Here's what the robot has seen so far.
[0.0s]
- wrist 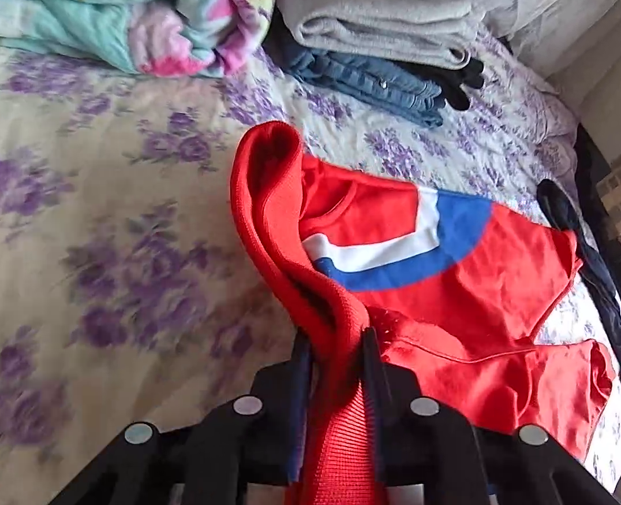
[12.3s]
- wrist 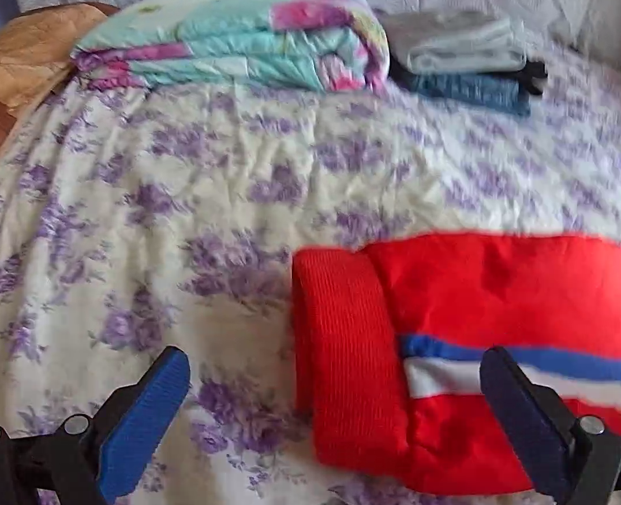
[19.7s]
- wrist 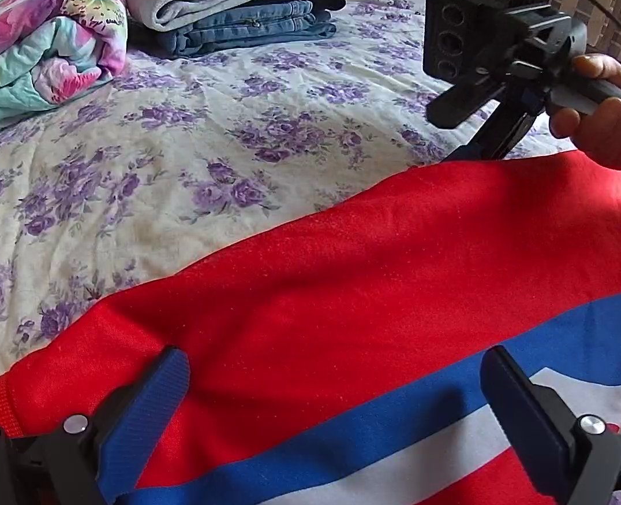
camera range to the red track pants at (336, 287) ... 13.9 centimetres
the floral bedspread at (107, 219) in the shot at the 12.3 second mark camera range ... 22.5 centimetres
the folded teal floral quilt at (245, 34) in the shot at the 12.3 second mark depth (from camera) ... 38.1 centimetres
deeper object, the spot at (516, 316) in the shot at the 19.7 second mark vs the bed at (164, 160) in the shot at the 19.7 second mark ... The bed at (164, 160) in the shot at the 19.7 second mark
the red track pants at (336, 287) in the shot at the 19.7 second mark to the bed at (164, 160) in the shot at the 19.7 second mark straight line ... 12.6 centimetres
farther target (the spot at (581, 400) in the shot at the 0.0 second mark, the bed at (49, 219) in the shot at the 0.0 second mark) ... The spot at (581, 400) in the shot at the 0.0 second mark
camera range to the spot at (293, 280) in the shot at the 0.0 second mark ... 13.0 centimetres
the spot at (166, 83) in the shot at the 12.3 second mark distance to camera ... 40.2 centimetres
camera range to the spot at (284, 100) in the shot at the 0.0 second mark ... 28.7 centimetres
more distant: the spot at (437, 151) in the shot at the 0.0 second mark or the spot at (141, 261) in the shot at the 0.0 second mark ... The spot at (437, 151) in the shot at the 0.0 second mark
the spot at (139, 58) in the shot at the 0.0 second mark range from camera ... 18.6 centimetres
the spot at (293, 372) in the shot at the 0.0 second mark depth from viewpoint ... 9.7 centimetres
